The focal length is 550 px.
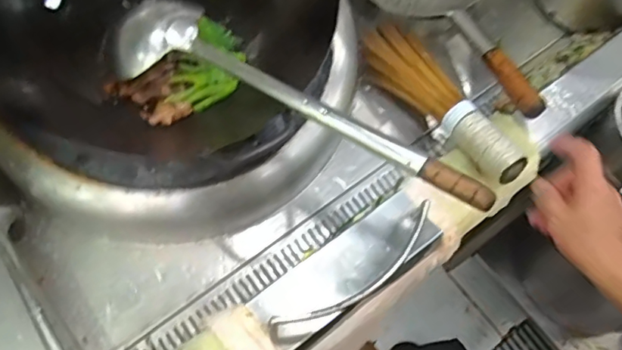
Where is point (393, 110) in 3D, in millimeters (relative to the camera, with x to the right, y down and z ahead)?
(126, -98, 837)

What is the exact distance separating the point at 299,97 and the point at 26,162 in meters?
0.354

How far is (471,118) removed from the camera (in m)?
0.750

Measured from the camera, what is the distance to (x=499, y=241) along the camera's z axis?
1.275 m

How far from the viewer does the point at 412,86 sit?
0.781 meters

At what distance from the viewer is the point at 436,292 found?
135.0cm

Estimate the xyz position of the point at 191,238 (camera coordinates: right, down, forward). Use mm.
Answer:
(-163, 87, 736)

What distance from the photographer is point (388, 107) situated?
84.1 centimetres

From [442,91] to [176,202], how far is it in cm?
38.9

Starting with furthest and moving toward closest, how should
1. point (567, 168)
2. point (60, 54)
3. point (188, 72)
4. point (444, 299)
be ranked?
1. point (444, 299)
2. point (188, 72)
3. point (60, 54)
4. point (567, 168)

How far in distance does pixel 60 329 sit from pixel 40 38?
34.8cm

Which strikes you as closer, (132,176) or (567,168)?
(567,168)

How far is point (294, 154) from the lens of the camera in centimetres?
76.4

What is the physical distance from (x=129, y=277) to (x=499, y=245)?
881 millimetres

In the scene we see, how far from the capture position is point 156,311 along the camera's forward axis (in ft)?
2.313

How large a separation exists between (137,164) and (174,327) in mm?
221

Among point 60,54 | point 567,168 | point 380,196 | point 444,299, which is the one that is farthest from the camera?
point 444,299

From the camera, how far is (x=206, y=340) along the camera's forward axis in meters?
0.636

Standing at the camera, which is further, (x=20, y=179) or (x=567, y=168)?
(x=20, y=179)

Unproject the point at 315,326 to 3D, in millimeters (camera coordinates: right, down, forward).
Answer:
(5, 183, 654)

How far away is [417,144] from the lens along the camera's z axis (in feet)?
2.686

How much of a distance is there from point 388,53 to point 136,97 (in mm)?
363

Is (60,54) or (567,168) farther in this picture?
(60,54)
